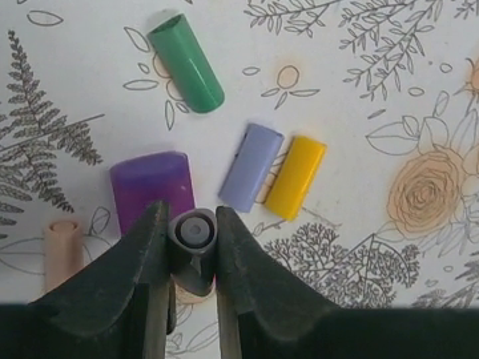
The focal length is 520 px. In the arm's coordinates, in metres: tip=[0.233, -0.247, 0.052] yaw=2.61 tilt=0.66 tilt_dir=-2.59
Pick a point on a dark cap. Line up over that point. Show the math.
Dark cap: pixel (194, 228)
Where the gripper would land: (168, 188)
Gap right in the picture ~ -0.008 m (measured parallel to the ground, though from here the point appears right of the landing spot)
Gap up in the picture ~ 0.008 m (measured parallel to the ground, though from here the point appears below the landing spot)
Picture right, in the arm's axes = (cos(yaw), sin(yaw)) = (cos(2.61), sin(2.61)) = (-0.862, 0.507)
Picture up, in the arm's axes = (-sin(yaw), cos(yaw)) = (-0.507, -0.862)
Move = gap right * picture right + gap up * picture up = -0.008 * (-0.862, 0.507) + 0.008 * (-0.507, -0.862) = (0.003, -0.011) m
Target = tip + move = (0.233, -0.247) + (0.003, -0.011) = (0.236, -0.258) m
Distance to move = sqrt(0.003**2 + (-0.011)**2) = 0.011 m
Already lined up (within 0.02 m)? 0.011 < 0.02, so yes
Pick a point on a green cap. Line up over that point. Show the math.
Green cap: pixel (185, 63)
Where the gripper would land: (168, 188)
Gap right in the picture ~ 0.007 m
Gap up in the picture ~ 0.040 m
Picture right, in the arm's axes = (cos(yaw), sin(yaw)) = (cos(2.61), sin(2.61)) = (-0.862, 0.507)
Picture up, in the arm's axes = (-sin(yaw), cos(yaw)) = (-0.507, -0.862)
Move = gap right * picture right + gap up * picture up = 0.007 * (-0.862, 0.507) + 0.040 * (-0.507, -0.862) = (-0.026, -0.031) m
Target = tip + move = (0.233, -0.247) + (-0.026, -0.031) = (0.207, -0.278) m
Distance to move = sqrt((-0.026)**2 + (-0.031)**2) = 0.040 m
Already lined up (within 0.02 m)? 0.040 >= 0.02, so no
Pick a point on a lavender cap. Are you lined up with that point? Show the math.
Lavender cap: pixel (250, 166)
Where the gripper would land: (168, 188)
Gap right in the picture ~ 0.031 m
Gap up in the picture ~ 0.002 m
Picture right, in the arm's axes = (cos(yaw), sin(yaw)) = (cos(2.61), sin(2.61)) = (-0.862, 0.507)
Picture up, in the arm's axes = (-sin(yaw), cos(yaw)) = (-0.507, -0.862)
Move = gap right * picture right + gap up * picture up = 0.031 * (-0.862, 0.507) + 0.002 * (-0.507, -0.862) = (-0.028, 0.014) m
Target = tip + move = (0.233, -0.247) + (-0.028, 0.014) = (0.205, -0.233) m
Distance to move = sqrt((-0.028)**2 + 0.014**2) = 0.031 m
Lined up (within 0.02 m)? 0.031 >= 0.02, so no
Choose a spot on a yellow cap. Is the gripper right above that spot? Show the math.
Yellow cap: pixel (294, 176)
Where the gripper would land: (168, 188)
Gap right in the picture ~ 0.048 m
Gap up in the picture ~ -0.003 m
Picture right, in the arm's axes = (cos(yaw), sin(yaw)) = (cos(2.61), sin(2.61)) = (-0.862, 0.507)
Picture up, in the arm's axes = (-sin(yaw), cos(yaw)) = (-0.507, -0.862)
Move = gap right * picture right + gap up * picture up = 0.048 * (-0.862, 0.507) + (-0.003) * (-0.507, -0.862) = (-0.040, 0.027) m
Target = tip + move = (0.233, -0.247) + (-0.040, 0.027) = (0.193, -0.220) m
Distance to move = sqrt((-0.040)**2 + 0.027**2) = 0.048 m
Lined up (within 0.02 m)? 0.048 >= 0.02, so no
